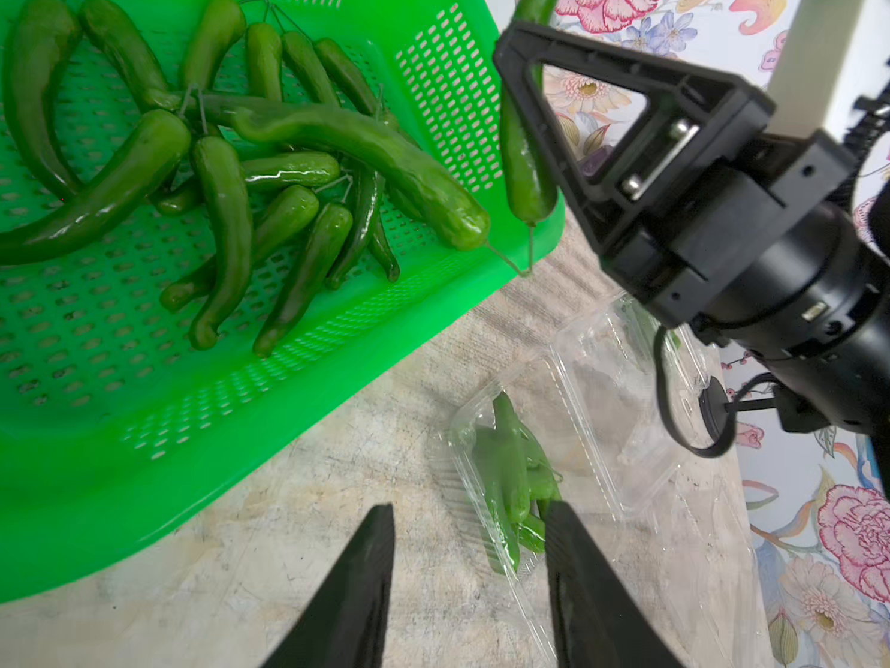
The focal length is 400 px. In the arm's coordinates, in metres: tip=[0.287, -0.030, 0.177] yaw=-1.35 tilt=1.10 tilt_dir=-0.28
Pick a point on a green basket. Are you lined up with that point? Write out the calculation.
Green basket: pixel (81, 432)
Going straight down, the gripper lands at: (249, 510)
Gap right in the picture: about -0.073 m
Gap up in the picture: about 0.029 m
Picture right, in the arm's axes = (cos(yaw), sin(yaw)) = (cos(-1.35), sin(-1.35)) = (0.219, -0.976)
Picture up, in the arm's axes = (-sin(yaw), cos(yaw)) = (0.976, 0.219)
Move = gap right * picture right + gap up * picture up = -0.073 * (0.219, -0.976) + 0.029 * (0.976, 0.219) = (0.012, 0.078) m
New position = tip + move = (0.287, -0.030) + (0.012, 0.078) = (0.299, 0.048) m
Length of the move = sqrt(0.012^2 + 0.078^2) = 0.079 m
Lined up (within 0.02 m)? 0.079 >= 0.02, so no
